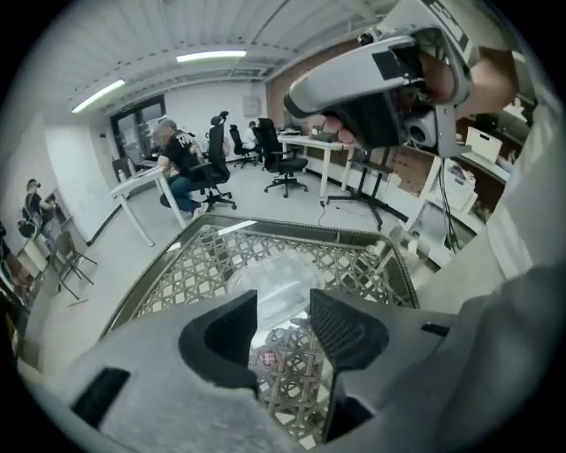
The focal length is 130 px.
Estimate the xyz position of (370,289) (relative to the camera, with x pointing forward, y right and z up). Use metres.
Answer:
(0.233, 0.183, -0.135)

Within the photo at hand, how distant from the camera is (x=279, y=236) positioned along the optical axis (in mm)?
368

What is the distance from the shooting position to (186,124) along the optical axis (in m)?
2.890

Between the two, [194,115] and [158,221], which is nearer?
[158,221]

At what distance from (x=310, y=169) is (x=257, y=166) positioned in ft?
5.182

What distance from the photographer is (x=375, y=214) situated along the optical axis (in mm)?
1496

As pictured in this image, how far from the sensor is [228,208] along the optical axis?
6.106ft

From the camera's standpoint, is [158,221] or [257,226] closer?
[257,226]

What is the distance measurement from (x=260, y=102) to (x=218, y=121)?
11.564 ft

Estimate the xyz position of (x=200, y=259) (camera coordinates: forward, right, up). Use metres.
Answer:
(0.298, -0.206, -0.086)

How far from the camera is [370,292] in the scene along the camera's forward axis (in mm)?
229

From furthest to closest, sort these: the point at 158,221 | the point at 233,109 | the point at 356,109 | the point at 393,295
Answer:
the point at 233,109 → the point at 158,221 → the point at 393,295 → the point at 356,109

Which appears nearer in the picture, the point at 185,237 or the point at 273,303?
the point at 273,303

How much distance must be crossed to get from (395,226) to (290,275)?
1.885m

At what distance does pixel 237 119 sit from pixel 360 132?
4.984m

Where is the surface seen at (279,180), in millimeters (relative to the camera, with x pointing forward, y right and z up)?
(2353, -69, 821)

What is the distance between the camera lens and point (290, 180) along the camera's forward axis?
2.248 m

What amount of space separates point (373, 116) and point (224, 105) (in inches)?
197.56

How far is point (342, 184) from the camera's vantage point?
2.225 m

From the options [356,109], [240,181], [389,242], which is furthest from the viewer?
[240,181]

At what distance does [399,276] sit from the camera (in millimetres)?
236

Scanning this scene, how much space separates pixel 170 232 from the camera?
4.475 ft

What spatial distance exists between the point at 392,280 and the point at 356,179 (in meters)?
2.274
